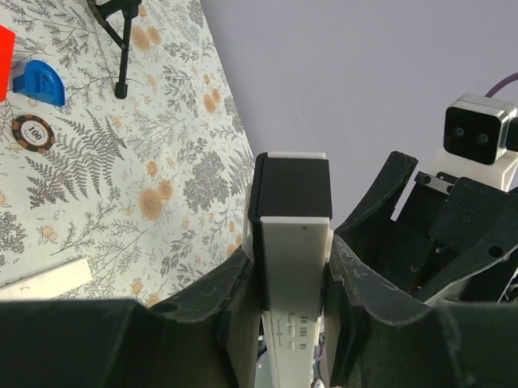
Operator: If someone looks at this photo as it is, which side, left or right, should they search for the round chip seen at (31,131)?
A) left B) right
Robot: A) left
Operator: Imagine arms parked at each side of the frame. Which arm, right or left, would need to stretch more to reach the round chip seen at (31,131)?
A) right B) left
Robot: A) right
